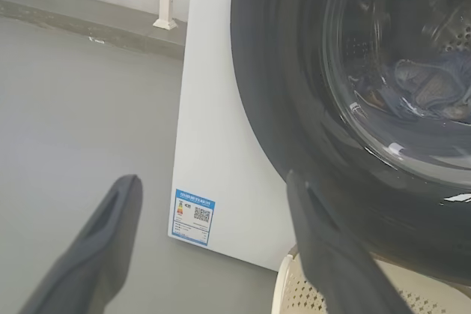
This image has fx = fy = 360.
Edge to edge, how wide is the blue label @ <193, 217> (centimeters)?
Approximately 6.8 cm
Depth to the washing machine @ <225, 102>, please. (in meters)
Approximately 0.478 m
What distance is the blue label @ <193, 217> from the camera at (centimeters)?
Approximately 60.7 cm
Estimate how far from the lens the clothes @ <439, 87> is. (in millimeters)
Approximately 505 mm
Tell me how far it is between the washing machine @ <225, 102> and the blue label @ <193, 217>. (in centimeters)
Approximately 22.6 cm
